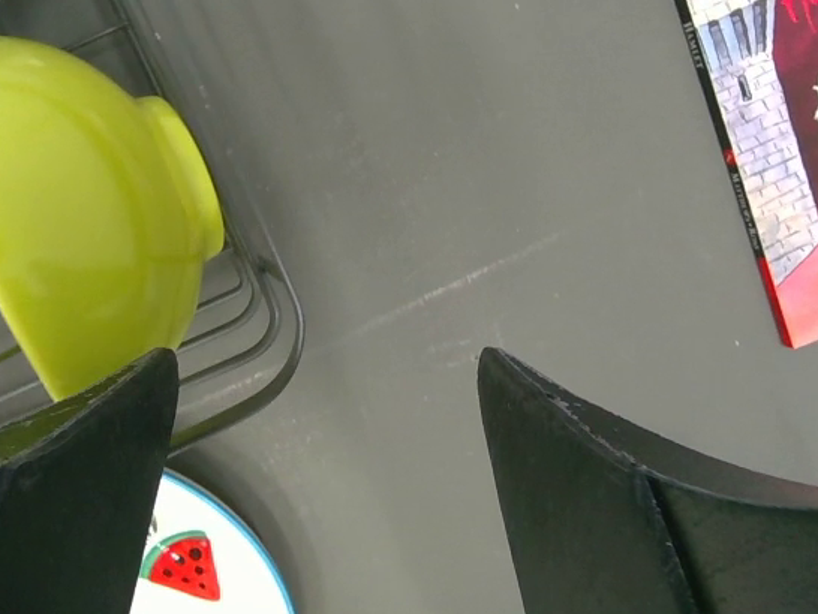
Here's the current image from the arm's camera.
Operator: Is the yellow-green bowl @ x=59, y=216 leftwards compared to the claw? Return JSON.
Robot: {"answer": true}
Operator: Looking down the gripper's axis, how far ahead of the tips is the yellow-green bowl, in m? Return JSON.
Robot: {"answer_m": 0.015}
